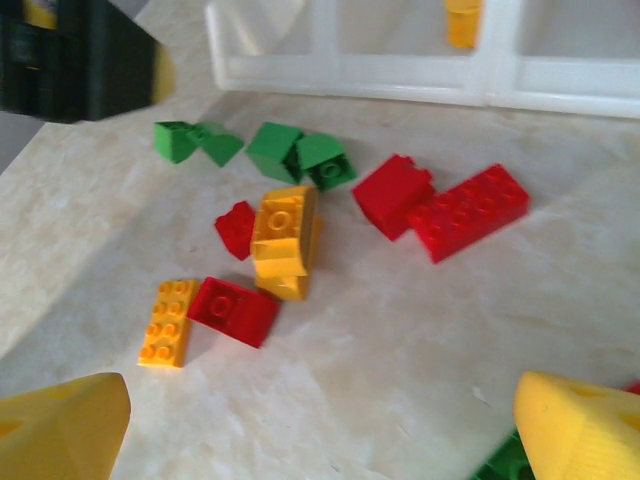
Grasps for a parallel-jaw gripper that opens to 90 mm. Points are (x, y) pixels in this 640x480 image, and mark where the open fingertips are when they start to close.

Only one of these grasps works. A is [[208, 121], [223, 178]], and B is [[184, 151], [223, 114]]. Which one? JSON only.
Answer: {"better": "A", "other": "misses"}

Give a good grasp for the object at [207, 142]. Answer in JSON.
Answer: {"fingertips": [[200, 165], [239, 125]]}

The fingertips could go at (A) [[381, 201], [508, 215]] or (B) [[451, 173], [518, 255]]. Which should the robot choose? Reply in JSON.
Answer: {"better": "B", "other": "too_narrow"}

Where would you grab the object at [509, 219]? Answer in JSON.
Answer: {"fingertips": [[419, 163], [464, 261]]}

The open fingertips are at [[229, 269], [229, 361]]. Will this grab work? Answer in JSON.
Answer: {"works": true}

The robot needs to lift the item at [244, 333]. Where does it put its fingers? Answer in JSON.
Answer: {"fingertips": [[218, 351], [253, 278]]}

